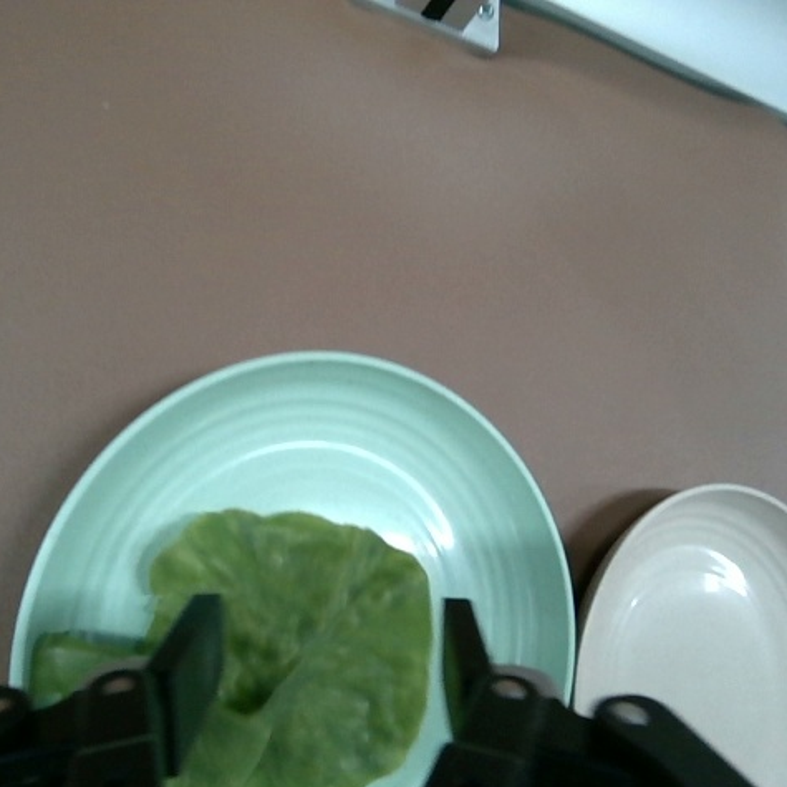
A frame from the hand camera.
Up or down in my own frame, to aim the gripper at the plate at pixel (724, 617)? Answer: down
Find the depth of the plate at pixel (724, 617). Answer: 32.7 cm
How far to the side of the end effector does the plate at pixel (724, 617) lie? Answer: right by 19.1 cm
